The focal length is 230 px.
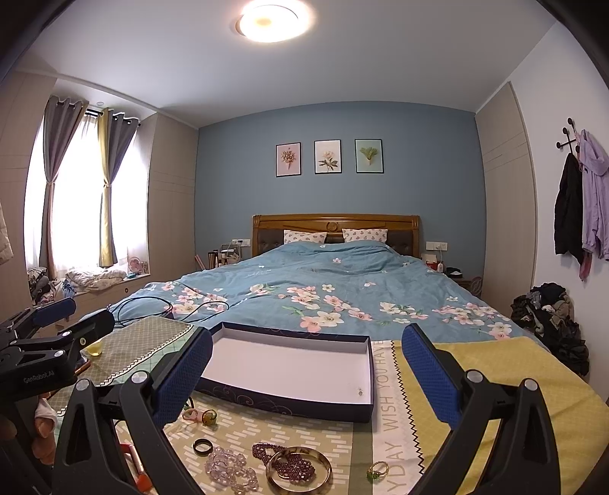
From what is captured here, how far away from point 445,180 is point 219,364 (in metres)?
2.657

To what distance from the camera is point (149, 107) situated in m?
1.750

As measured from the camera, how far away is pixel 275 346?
1.395 feet

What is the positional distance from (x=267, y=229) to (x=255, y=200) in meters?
0.417

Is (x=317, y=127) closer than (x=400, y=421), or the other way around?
(x=400, y=421)

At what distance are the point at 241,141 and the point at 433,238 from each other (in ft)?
8.392

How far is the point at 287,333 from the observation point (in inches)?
17.05

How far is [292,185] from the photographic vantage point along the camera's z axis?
8.289 feet

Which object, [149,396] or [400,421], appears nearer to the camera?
[149,396]

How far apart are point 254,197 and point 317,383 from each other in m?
2.600

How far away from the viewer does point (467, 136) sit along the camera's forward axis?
1940 mm

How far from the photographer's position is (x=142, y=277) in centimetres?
206.4

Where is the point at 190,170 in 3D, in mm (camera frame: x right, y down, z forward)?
(-1548, -1263, 2702)

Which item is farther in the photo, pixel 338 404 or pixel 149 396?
pixel 338 404

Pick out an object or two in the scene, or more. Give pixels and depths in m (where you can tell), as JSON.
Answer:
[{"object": "patterned cloth", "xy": [495, 373]}, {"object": "tray", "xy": [289, 407], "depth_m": 0.243}]

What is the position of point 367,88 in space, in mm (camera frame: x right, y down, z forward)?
(648, -1852, 1895)

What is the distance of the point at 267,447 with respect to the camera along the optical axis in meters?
0.192

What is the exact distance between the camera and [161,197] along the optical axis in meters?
2.269
